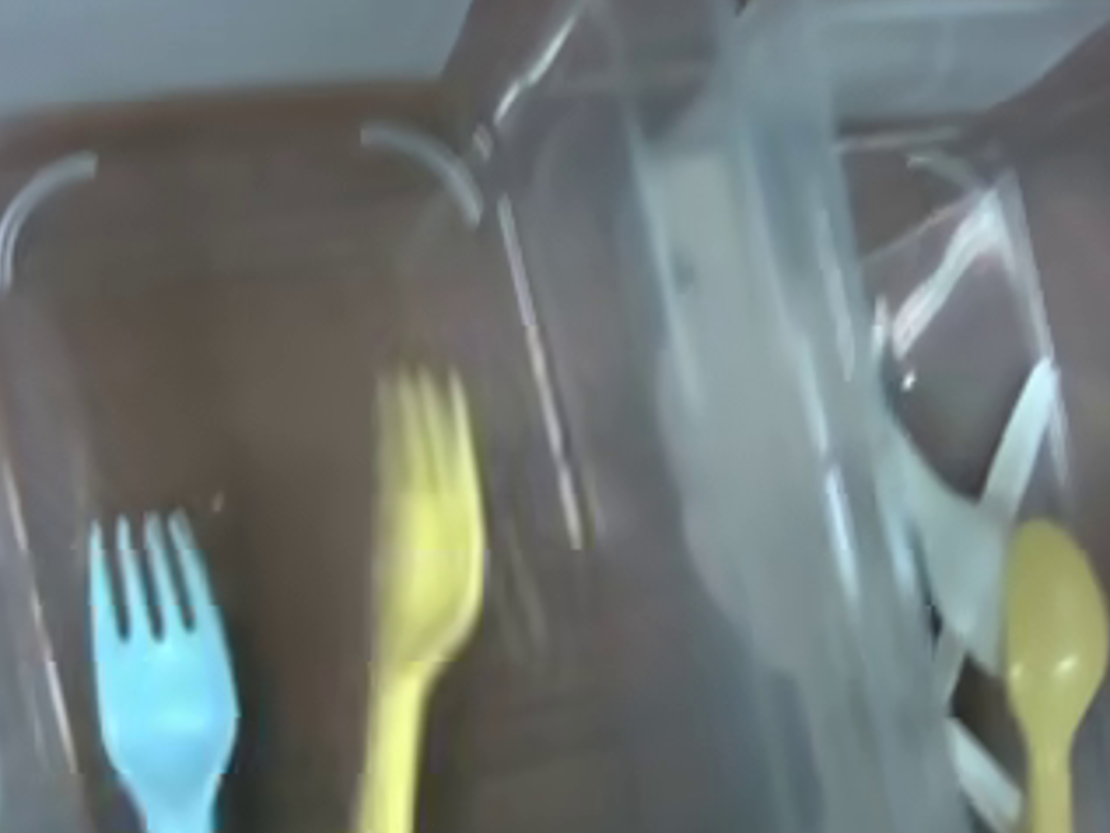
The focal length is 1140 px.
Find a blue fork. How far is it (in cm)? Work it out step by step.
Position in the image: (155, 624)
Opposite edges: (112, 766), (227, 753)
Size in pixels = sqrt((227 - 112)^2 + (766 - 753)^2) = 116 px
Real size ≈ 2.1 cm
Depth = focal length * real size / size in pixels = 1140 * 2.1 / 116 = 20.6 cm
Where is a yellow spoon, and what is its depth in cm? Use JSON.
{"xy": [1059, 610], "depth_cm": 27.3}
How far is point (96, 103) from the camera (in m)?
0.231
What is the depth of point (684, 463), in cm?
26.6
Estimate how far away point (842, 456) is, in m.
0.280
